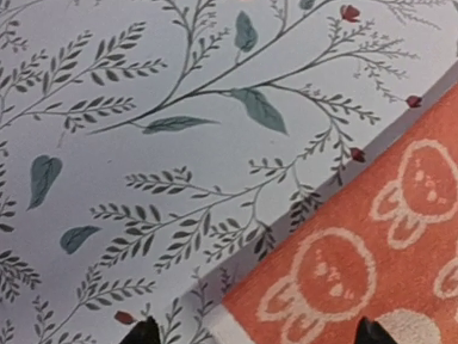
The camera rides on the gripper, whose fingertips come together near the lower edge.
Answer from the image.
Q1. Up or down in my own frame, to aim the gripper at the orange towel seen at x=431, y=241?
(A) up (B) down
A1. (B)

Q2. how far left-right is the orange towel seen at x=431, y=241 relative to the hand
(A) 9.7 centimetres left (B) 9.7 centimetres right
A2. (B)

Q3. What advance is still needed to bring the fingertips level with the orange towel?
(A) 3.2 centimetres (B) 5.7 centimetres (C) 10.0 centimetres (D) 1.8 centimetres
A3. (C)

